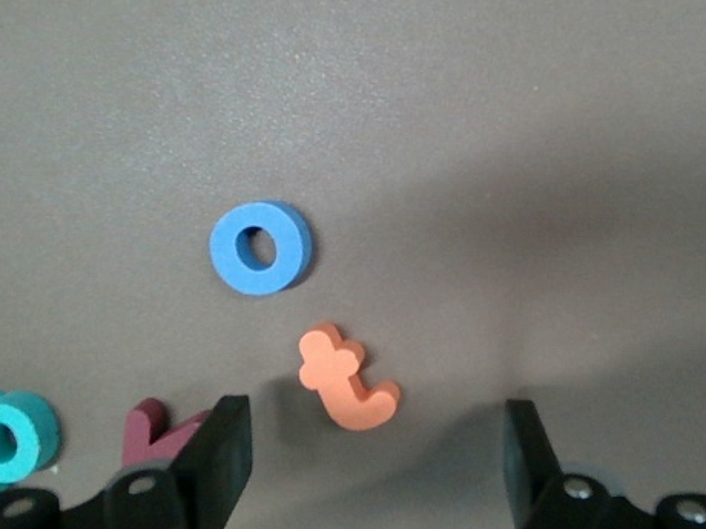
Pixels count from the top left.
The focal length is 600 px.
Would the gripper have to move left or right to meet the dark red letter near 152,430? Left, no doubt.
